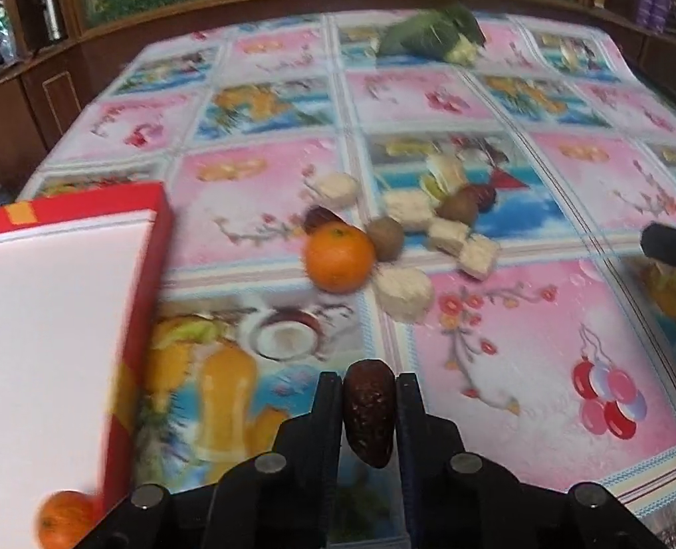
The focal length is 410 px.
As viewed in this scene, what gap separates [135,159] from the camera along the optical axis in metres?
0.316

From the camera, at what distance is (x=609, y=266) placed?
0.211 metres

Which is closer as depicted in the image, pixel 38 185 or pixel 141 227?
pixel 141 227

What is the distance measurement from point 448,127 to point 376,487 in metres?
0.283

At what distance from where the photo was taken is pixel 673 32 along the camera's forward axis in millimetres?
953

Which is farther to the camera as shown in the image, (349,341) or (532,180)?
(532,180)

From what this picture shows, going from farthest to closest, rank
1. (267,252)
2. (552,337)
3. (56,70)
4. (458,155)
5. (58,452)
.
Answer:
1. (56,70)
2. (458,155)
3. (267,252)
4. (552,337)
5. (58,452)

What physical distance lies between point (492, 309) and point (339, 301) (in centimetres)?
7.7

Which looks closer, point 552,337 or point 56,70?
point 552,337

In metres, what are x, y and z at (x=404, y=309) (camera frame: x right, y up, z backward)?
(0.030, -0.016, -0.187)

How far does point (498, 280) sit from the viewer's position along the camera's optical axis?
0.208 meters

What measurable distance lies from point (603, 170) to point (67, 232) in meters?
0.413

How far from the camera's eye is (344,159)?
0.952 feet

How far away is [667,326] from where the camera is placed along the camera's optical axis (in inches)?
6.96

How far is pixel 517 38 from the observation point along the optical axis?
48.3 cm

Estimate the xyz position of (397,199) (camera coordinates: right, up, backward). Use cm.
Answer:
(3.2, 4.1, -22.0)

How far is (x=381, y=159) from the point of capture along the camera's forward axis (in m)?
0.289

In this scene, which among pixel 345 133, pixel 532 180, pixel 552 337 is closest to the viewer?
pixel 552 337

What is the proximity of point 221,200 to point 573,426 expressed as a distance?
0.245 metres

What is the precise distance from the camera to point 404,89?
379 millimetres

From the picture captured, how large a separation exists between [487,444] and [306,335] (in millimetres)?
95

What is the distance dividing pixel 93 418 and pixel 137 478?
3.6cm

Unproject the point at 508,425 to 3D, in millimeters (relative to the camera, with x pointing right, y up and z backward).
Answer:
(71, -64, -153)
